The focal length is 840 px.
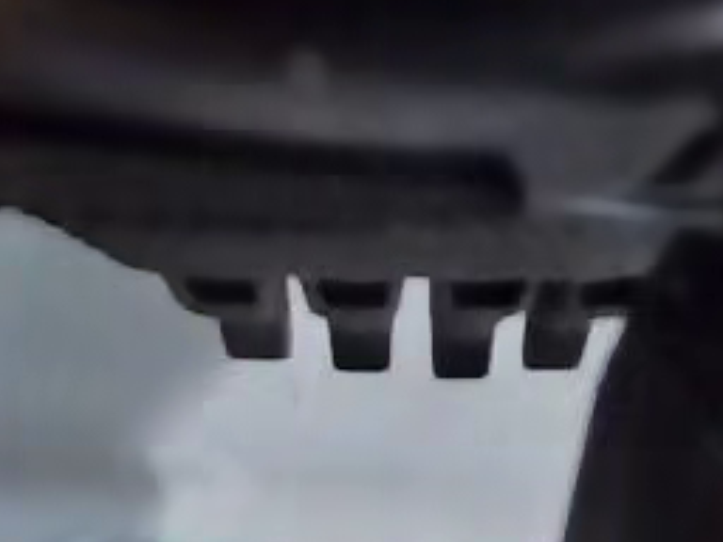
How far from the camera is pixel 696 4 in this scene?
4.9 cm

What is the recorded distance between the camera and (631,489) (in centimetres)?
5.9

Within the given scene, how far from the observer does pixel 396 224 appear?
6.7cm

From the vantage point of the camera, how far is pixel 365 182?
0.06 m

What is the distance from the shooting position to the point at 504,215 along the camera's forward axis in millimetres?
63

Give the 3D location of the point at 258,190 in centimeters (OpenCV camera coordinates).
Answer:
(-0.7, -0.5, 6.4)

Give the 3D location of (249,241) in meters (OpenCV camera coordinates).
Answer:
(-0.009, -0.002, 0.072)

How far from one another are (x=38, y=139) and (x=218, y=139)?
0.042 feet

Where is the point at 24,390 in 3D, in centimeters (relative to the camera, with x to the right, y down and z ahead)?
(-6.4, 2.3, 16.3)

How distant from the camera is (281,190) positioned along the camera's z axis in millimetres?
64

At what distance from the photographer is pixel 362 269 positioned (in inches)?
2.98

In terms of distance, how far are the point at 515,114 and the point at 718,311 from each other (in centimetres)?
1.9

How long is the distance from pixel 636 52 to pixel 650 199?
12mm

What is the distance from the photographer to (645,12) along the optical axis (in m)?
0.05

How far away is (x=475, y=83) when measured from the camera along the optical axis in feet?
0.17
